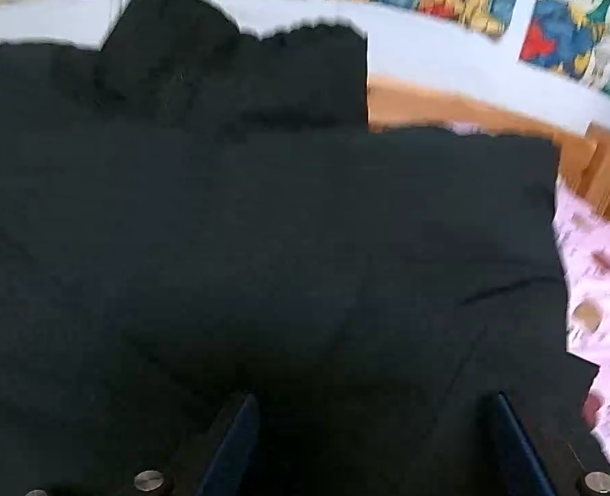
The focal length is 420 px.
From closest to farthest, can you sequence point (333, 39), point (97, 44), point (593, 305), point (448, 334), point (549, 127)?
point (448, 334)
point (593, 305)
point (333, 39)
point (549, 127)
point (97, 44)

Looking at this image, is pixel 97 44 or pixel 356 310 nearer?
pixel 356 310

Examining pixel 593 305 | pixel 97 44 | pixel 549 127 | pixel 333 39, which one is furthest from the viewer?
pixel 97 44

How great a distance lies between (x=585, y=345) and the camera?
0.164 metres

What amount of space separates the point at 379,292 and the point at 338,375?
0.032 meters

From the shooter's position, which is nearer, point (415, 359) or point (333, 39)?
point (415, 359)

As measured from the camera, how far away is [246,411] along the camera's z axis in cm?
10.2

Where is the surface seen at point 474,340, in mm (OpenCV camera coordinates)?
(53, 29, 123)

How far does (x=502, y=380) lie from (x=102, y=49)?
1.161 feet

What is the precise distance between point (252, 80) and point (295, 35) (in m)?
0.056

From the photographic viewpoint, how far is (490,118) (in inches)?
17.84

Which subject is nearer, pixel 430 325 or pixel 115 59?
pixel 430 325

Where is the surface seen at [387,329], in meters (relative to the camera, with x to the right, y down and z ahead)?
(0.026, 0.026, 0.128)

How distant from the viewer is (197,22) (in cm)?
31.0

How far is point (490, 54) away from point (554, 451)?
531mm

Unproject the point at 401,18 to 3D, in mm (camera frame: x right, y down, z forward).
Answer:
(110, -292, 465)

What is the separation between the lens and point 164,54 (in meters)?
0.298

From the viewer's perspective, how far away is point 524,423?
83 mm

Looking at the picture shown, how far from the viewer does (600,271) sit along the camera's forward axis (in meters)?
0.202

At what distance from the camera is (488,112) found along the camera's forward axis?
452 mm

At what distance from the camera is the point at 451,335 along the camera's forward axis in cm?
12.5

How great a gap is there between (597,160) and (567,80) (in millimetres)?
122

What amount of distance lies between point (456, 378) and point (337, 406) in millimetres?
36
